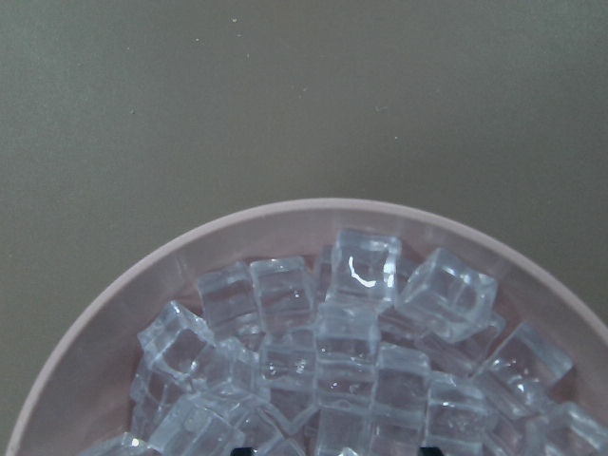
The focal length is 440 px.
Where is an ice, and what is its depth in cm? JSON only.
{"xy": [448, 296], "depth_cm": 15.4}
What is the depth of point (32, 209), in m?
0.254
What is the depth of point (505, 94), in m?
0.240
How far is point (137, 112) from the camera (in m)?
0.259
